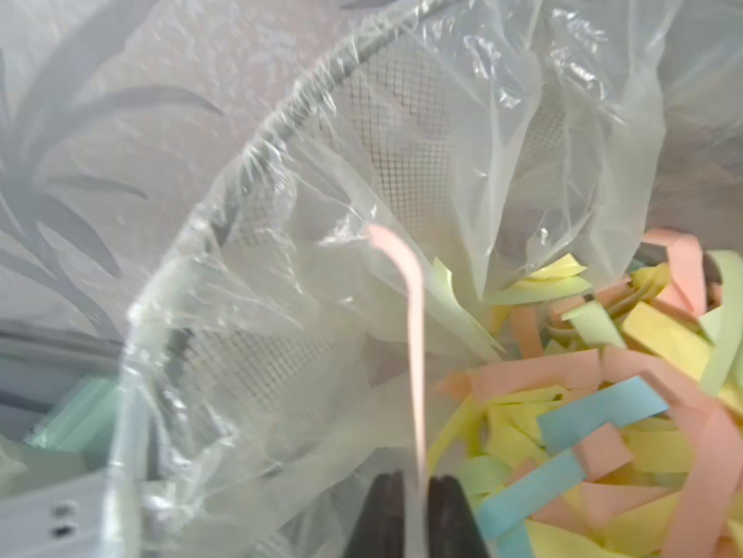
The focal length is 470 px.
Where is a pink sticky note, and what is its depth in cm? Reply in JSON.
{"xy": [725, 452], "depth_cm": 22.9}
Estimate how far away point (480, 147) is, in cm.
19.3
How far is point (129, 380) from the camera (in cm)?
15.9
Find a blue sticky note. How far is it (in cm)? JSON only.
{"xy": [626, 403], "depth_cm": 25.4}
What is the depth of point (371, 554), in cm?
6.9
